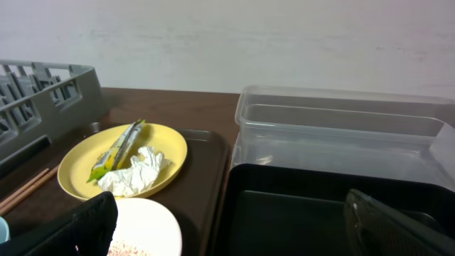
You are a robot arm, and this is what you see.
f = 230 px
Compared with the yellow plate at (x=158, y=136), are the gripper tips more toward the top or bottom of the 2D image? Bottom.
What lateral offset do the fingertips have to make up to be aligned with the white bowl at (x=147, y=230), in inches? Left: 3.3 inches.
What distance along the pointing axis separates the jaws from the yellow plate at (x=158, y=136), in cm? Around 30.1 centimeters.
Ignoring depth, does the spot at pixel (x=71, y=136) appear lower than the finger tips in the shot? No.
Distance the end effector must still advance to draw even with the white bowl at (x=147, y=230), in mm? Around 104 millimeters.
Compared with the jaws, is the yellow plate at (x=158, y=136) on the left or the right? Left.
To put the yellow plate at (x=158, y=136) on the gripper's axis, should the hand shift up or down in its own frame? Down.
